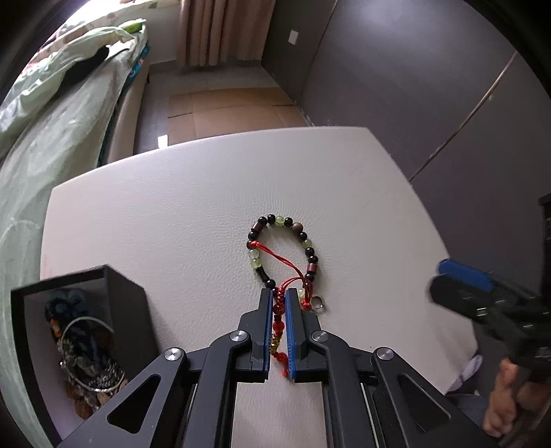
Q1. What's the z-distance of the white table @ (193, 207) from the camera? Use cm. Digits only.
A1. 16.5

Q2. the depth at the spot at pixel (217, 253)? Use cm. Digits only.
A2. 15.5

